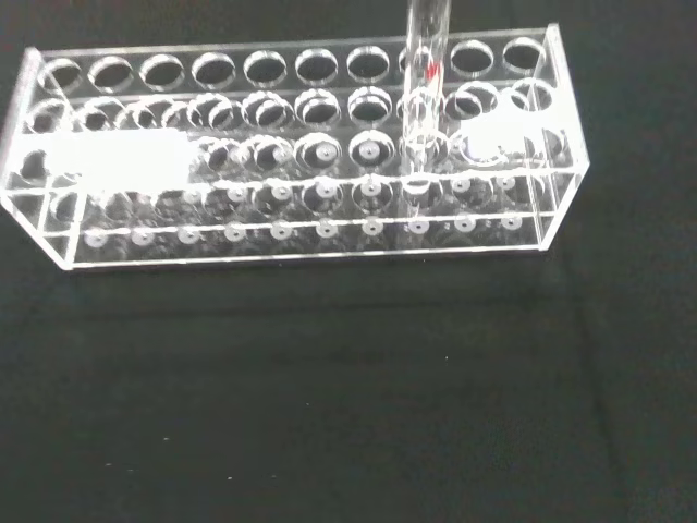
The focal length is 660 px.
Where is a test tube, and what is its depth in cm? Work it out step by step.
Pixel: (424, 88)
Edge pixels: (404, 85), (442, 87)
Apparent size = √((442 - 404)² + (87 - 85)²) = 38 px
Real size ≈ 1.6 cm
Depth = focal length × real size / apparent size = 660 × 1.6 / 38 = 27.8 cm
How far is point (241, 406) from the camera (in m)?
0.307
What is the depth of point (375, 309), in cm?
32.6
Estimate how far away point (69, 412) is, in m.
0.309
